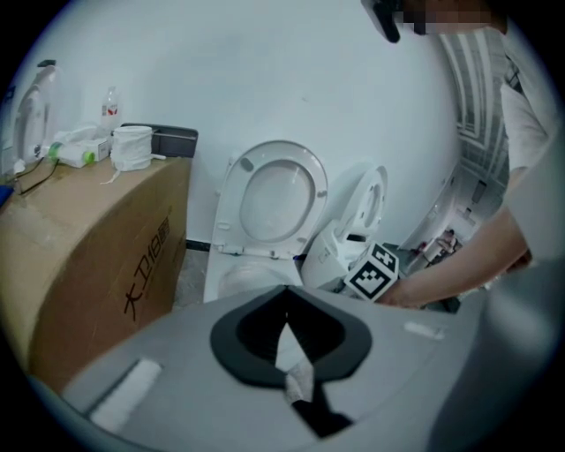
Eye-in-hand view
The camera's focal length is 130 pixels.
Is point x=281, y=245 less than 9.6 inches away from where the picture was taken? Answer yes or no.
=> No
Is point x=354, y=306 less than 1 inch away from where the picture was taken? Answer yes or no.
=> No
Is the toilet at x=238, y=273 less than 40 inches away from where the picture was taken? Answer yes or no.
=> Yes
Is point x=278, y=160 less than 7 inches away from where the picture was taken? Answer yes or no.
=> No
